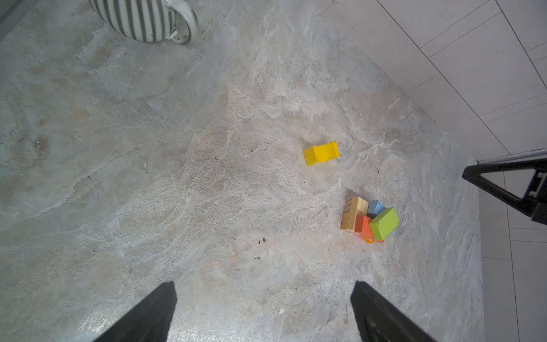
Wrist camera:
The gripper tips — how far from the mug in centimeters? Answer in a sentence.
I'd put it at 29 cm.

